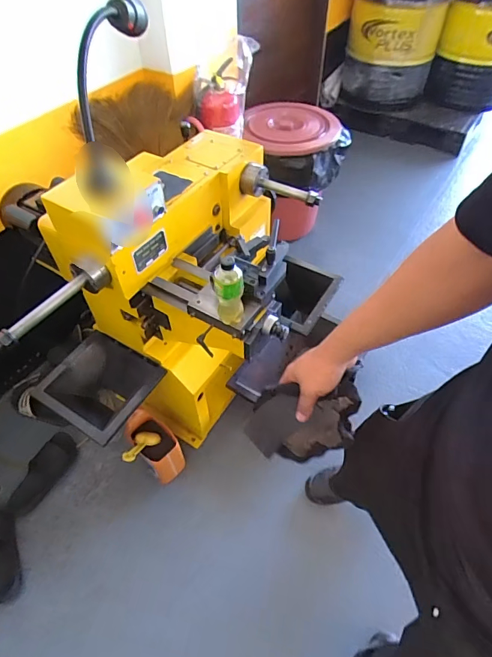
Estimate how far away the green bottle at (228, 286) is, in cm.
85.9
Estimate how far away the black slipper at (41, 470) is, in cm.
133.4
